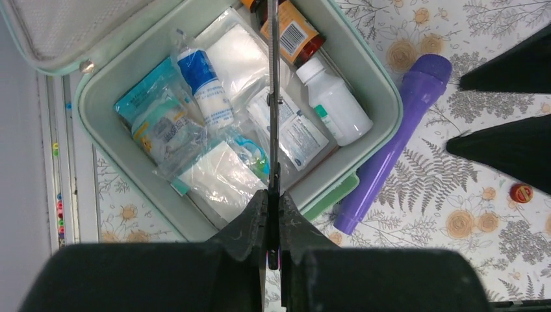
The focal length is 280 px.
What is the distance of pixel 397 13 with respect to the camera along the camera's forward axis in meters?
0.345

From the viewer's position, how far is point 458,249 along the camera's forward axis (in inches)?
14.92

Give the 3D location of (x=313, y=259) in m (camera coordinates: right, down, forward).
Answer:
(0.004, 0.012, 0.033)

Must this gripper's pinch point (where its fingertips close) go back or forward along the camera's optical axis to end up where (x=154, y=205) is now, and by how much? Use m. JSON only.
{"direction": "forward", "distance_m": 0.110}

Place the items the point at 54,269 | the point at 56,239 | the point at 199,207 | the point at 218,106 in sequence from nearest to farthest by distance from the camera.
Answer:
the point at 54,269 → the point at 218,106 → the point at 199,207 → the point at 56,239

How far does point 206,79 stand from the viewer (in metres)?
0.283

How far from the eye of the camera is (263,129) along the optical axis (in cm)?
31.8

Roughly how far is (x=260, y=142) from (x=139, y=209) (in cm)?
17.2

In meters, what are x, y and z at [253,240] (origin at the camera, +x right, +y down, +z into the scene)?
(-0.007, 0.023, 0.079)

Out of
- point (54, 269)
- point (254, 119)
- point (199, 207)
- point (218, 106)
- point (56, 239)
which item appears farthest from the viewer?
point (56, 239)

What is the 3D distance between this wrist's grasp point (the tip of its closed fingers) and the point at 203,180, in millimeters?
169

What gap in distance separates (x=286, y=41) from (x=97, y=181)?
0.914ft

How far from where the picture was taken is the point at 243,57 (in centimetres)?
30.9

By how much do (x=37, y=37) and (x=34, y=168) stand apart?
21.1 centimetres

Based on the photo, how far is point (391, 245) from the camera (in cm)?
37.1

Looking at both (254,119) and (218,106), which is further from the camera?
(254,119)

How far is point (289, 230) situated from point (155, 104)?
0.268 meters

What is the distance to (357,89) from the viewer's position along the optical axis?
1.070 feet

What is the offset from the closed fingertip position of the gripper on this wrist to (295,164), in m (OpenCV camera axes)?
(0.024, -0.012, 0.182)

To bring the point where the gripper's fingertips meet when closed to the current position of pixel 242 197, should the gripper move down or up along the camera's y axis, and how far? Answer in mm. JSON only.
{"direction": "down", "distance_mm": 25}

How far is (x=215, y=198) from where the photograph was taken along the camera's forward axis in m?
0.315

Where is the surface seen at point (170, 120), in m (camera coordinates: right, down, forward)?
(-0.115, -0.042, 0.302)

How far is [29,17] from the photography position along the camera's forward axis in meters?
0.230

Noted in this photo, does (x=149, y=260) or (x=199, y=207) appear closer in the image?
(x=149, y=260)

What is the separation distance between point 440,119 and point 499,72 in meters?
0.140

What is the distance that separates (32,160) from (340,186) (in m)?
0.398
